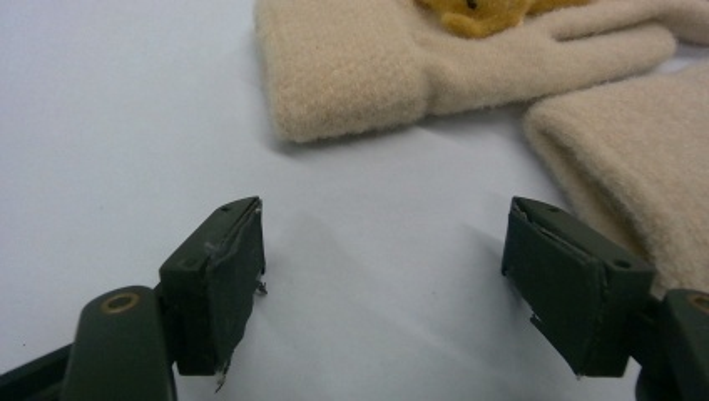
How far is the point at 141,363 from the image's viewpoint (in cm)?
4.8

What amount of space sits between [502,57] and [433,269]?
0.077m

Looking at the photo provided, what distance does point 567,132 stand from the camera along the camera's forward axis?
0.111m

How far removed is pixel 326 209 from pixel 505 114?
8.0cm

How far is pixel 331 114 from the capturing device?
0.390ft

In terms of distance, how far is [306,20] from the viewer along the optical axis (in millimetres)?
130

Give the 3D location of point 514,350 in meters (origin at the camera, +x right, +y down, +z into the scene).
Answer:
(0.044, 0.041, 0.100)

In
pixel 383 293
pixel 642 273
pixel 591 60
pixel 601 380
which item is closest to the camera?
pixel 642 273

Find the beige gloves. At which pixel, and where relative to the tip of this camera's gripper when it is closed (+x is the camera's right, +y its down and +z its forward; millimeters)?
[402,76], offset (7, -48, 8)

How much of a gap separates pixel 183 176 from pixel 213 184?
0.011 meters

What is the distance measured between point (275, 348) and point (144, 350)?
2.04 inches

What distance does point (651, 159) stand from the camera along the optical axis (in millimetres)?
99

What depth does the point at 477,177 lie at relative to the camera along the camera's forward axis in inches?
4.98

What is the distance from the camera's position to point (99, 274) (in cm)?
10.7

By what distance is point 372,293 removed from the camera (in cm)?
10.6

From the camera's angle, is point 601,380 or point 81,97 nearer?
point 601,380

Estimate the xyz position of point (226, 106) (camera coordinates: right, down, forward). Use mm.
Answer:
(-49, -36, 140)

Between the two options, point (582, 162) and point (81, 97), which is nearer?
point (582, 162)
